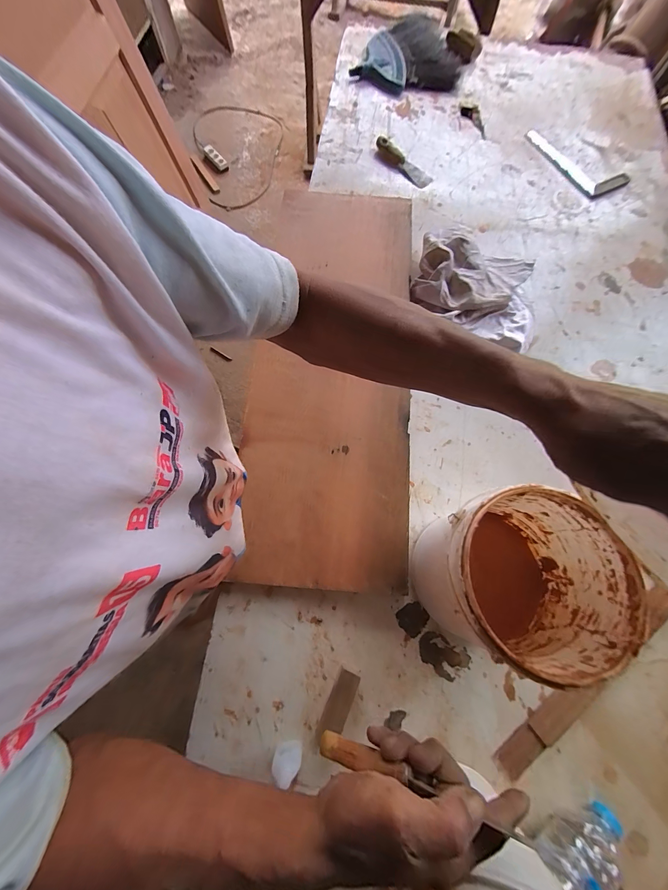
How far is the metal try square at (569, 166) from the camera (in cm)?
76.6
